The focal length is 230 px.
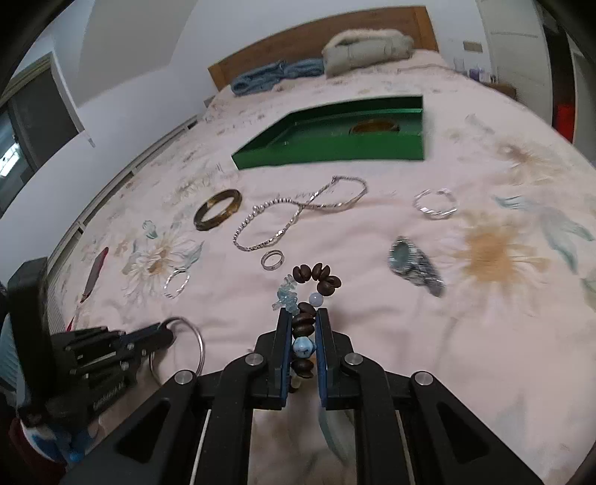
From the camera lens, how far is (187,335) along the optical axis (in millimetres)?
174

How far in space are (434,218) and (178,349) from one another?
0.791ft

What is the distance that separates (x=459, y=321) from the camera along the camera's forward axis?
10.7 cm

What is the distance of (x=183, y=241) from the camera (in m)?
0.274

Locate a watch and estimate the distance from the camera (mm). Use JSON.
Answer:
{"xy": [412, 265], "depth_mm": 144}

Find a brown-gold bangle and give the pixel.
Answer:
[374,128]

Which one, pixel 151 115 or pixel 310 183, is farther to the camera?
pixel 151 115

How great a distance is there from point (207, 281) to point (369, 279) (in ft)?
0.489

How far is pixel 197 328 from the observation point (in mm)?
175

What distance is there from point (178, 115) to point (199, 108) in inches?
9.31

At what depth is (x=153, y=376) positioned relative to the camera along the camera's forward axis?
15.4 cm

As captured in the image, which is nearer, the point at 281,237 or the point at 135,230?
the point at 281,237

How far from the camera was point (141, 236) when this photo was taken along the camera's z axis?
0.351 m

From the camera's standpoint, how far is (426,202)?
0.176 m

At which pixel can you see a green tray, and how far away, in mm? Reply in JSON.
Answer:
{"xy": [334, 150], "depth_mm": 263}

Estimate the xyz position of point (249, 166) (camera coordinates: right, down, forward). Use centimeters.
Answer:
(-8.9, -14.3, 35.1)

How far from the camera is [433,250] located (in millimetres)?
144

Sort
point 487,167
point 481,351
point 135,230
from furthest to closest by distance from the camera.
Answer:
point 135,230, point 487,167, point 481,351

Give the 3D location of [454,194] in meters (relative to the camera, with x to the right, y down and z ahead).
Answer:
(0.135, -0.053, 0.168)

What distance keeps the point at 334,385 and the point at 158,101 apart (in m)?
2.476
